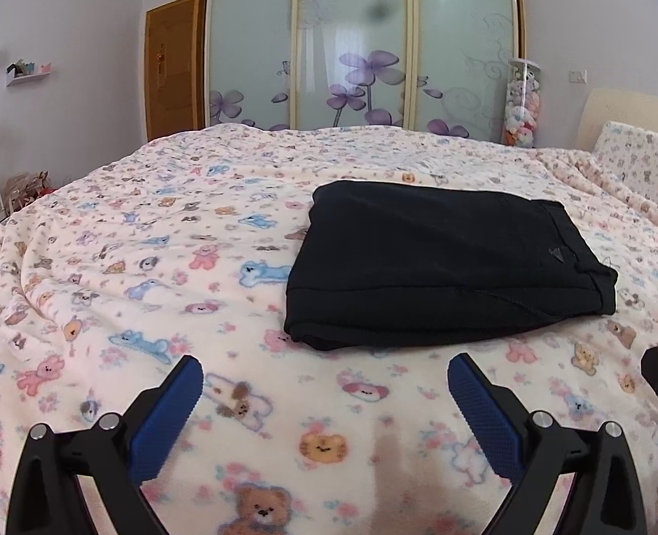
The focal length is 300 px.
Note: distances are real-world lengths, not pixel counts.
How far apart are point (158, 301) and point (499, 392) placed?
242 millimetres

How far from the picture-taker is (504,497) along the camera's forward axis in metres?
0.088

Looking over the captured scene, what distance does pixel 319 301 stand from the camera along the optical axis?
20.1cm

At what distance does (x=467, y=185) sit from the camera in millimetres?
498

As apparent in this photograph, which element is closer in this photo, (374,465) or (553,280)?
(374,465)

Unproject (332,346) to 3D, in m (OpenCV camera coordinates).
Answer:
(0.002, 0.052, 0.191)

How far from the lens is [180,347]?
0.580ft

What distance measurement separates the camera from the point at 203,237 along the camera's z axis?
12.61 inches

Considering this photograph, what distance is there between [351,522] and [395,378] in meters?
0.093

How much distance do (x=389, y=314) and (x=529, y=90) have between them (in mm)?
2181

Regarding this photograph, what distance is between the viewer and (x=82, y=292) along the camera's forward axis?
21.4 centimetres

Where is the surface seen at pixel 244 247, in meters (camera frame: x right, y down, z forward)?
(-0.084, -0.020, 0.289)

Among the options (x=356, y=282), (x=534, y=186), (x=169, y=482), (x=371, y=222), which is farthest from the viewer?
(x=534, y=186)

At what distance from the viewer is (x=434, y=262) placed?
222mm

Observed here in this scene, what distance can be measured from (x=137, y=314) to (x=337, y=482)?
0.623ft

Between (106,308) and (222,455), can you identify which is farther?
(106,308)

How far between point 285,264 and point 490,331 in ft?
0.586

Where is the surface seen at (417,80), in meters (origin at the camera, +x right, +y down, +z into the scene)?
(0.633, -1.342, 1.761)

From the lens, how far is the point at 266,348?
185mm

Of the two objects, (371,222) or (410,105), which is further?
(410,105)

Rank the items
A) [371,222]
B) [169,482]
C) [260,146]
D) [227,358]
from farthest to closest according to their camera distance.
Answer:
1. [260,146]
2. [371,222]
3. [227,358]
4. [169,482]

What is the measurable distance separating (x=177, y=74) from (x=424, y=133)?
2.409 m

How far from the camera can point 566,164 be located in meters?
0.791
